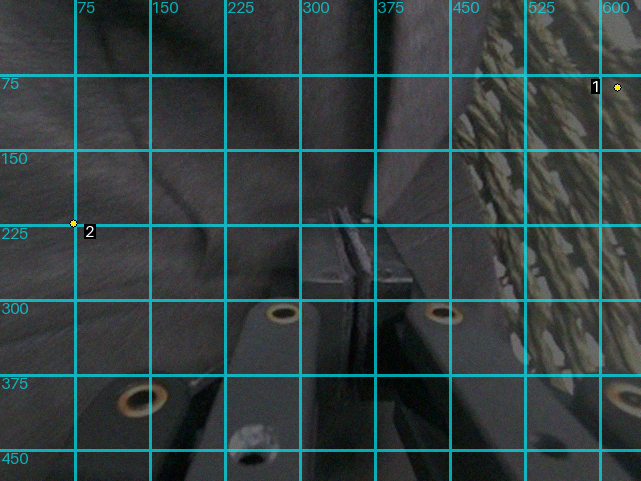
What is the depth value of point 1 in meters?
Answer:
0.096
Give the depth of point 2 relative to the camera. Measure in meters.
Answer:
0.114
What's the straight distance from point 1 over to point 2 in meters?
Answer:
0.135
